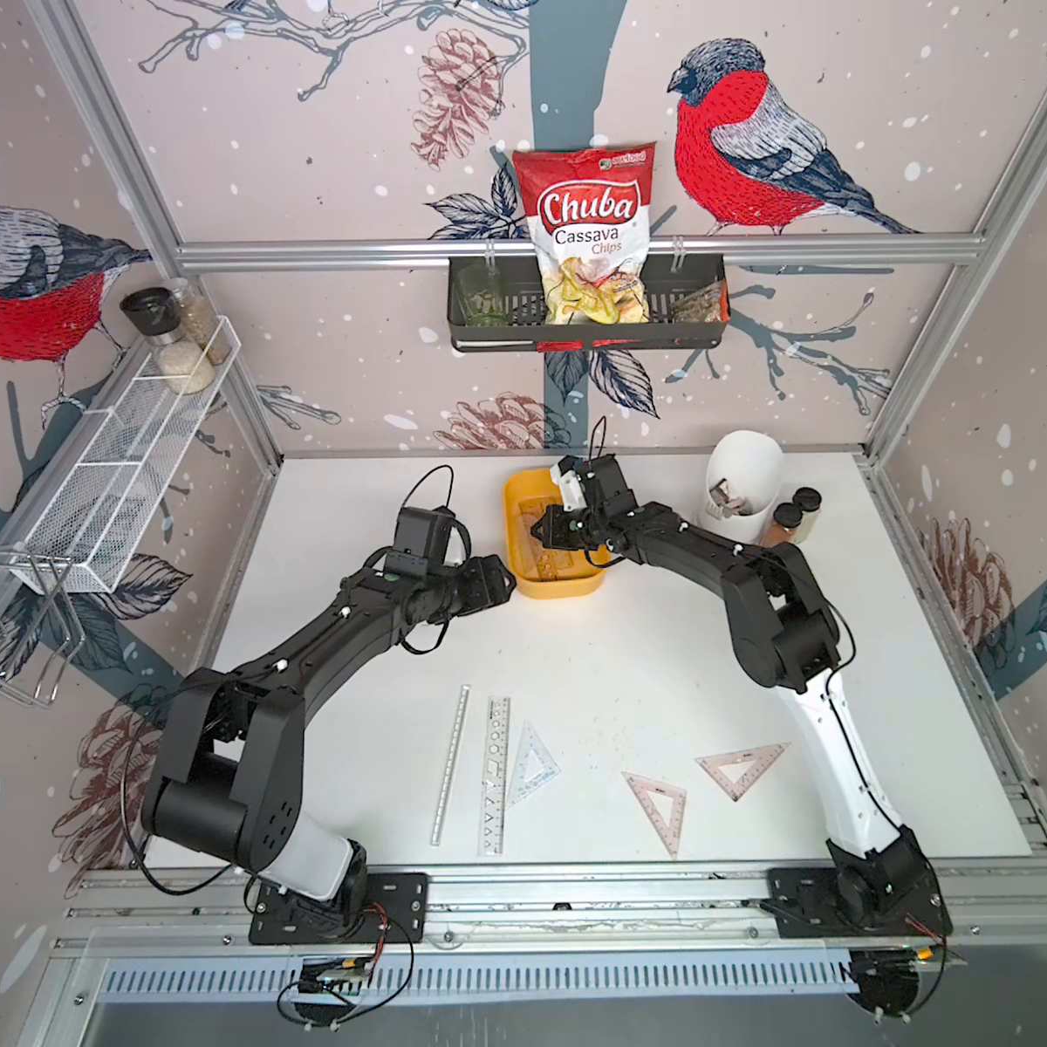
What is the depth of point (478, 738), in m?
0.881
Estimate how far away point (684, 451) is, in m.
1.247
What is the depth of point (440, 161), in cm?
88.4
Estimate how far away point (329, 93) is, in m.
0.815
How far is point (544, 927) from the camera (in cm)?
73.5
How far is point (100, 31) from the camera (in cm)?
75.3
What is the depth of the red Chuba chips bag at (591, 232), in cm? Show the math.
Physical span ≈ 15.9 cm
Edge pixels: (531, 232), (651, 232)
Span in the image = 651 − 531 = 120 px
Focal length ≈ 630 px
Distance from the camera = focal length × physical span / span in the image = 630 × 15.9 / 120 = 83.5 cm
